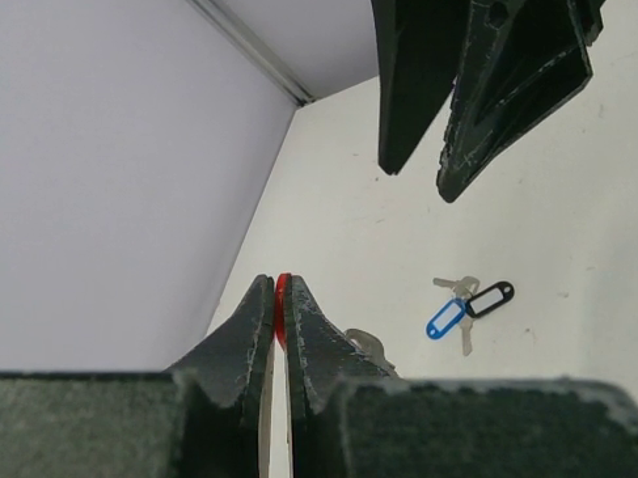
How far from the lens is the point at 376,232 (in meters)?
0.645

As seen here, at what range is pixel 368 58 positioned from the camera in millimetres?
879

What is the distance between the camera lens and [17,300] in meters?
0.623

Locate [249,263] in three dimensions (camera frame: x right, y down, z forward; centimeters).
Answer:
(-11.0, 3.9, 80.4)

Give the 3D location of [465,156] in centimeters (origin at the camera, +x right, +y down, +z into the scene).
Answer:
(6.2, -3.5, 22.0)

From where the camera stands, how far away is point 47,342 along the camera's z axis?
644mm

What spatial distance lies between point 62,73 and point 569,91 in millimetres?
678

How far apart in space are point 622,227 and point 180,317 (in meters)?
0.593

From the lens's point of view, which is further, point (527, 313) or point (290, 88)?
point (290, 88)

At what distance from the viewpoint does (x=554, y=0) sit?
0.626 ft

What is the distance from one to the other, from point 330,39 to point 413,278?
1.617 ft

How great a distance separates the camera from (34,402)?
0.106ft

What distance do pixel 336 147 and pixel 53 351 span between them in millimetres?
499

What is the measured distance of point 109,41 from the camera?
74.2 centimetres

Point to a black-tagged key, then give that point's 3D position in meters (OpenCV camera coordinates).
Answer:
[490,297], at (0.158, 0.054, 0.488)

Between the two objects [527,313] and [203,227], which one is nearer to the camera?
[527,313]

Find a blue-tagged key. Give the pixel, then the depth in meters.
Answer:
(446,321), 0.510 meters

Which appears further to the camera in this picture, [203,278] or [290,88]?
[290,88]

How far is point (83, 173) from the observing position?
69.7 centimetres
